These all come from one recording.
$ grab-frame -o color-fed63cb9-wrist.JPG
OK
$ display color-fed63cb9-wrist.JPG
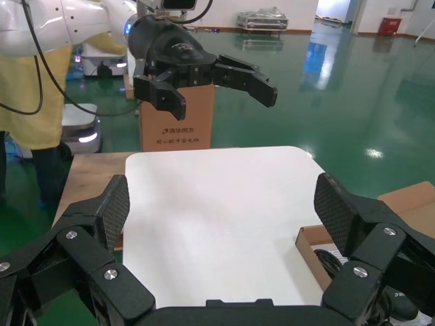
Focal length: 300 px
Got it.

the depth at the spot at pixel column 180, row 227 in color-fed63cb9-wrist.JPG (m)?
Close to 0.680 m.
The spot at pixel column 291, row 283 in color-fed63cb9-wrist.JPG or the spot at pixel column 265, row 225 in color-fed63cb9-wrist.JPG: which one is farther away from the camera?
That would be the spot at pixel column 265, row 225 in color-fed63cb9-wrist.JPG.
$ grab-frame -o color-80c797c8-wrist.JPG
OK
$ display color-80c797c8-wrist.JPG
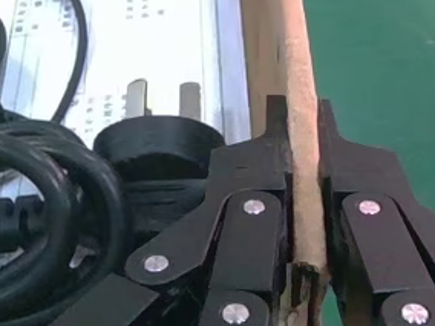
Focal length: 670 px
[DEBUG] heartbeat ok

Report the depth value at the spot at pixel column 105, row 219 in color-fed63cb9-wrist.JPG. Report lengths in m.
Estimated at 0.115 m.
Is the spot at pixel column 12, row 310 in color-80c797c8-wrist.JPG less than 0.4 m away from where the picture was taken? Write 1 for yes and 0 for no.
1
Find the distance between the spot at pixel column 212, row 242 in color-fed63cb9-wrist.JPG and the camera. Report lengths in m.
Approximately 0.647 m.
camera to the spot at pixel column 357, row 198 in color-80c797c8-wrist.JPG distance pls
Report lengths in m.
That's 0.116 m.
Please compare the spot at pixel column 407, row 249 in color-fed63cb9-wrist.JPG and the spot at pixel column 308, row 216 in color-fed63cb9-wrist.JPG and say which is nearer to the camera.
Pretty sure it's the spot at pixel column 407, row 249 in color-fed63cb9-wrist.JPG.
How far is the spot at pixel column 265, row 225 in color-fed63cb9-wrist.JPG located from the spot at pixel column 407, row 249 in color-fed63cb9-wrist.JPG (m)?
I'd say 0.605 m.
